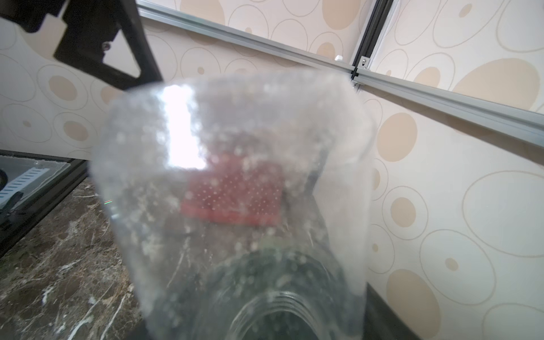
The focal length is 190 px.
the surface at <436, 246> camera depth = 338 mm
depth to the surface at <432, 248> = 344 mm
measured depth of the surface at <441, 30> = 364 mm
